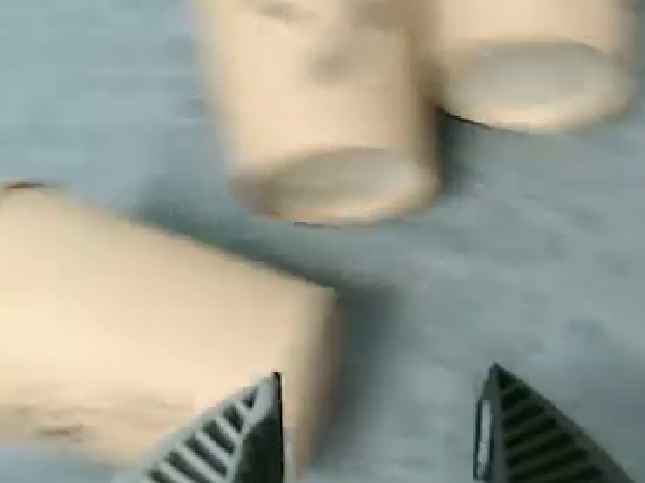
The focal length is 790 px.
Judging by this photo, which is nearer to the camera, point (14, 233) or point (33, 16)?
point (14, 233)

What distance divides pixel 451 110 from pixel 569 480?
0.151m

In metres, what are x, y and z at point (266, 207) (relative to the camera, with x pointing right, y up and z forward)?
(-0.016, 0.010, 0.226)

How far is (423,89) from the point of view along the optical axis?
21.9 cm

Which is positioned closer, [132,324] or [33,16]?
[132,324]

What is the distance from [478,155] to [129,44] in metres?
0.116

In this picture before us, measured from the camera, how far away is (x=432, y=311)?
0.217 metres

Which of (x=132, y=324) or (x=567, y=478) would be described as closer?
(x=567, y=478)

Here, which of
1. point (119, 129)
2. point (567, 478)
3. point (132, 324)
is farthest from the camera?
point (119, 129)

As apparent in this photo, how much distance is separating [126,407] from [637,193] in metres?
0.150

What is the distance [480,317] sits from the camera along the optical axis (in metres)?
0.216

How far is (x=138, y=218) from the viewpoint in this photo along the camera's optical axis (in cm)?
23.2

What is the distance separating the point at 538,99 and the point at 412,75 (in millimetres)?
39

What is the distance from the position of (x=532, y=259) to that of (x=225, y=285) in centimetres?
9.0

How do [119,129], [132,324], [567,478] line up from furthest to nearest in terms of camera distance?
[119,129], [132,324], [567,478]

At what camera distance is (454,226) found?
0.225m

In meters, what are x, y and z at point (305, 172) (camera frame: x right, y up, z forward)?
(-0.005, 0.018, 0.211)

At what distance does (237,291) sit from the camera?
0.181 metres

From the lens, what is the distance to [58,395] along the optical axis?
0.175 metres

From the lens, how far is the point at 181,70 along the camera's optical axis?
251 millimetres

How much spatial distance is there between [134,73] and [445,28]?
0.327ft

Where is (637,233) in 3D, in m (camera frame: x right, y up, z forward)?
(0.088, 0.002, 0.220)

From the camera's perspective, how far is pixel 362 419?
0.690 ft
